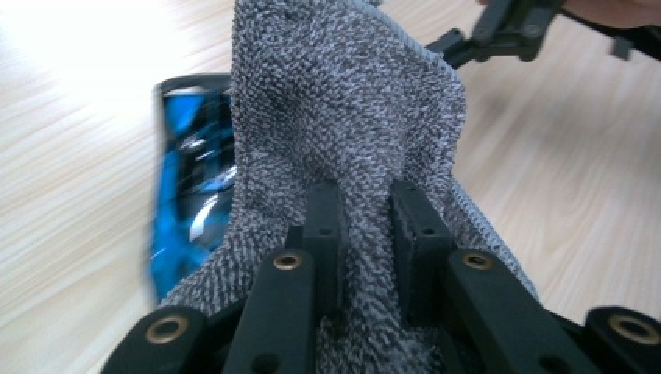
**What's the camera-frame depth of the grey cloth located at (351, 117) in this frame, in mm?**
85 millimetres

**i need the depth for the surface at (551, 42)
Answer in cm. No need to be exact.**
37 centimetres

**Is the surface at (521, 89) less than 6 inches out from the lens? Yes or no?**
no

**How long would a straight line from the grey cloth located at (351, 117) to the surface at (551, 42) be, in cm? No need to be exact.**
40 centimetres

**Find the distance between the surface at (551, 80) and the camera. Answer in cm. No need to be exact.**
33 centimetres

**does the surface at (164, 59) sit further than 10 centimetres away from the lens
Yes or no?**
yes

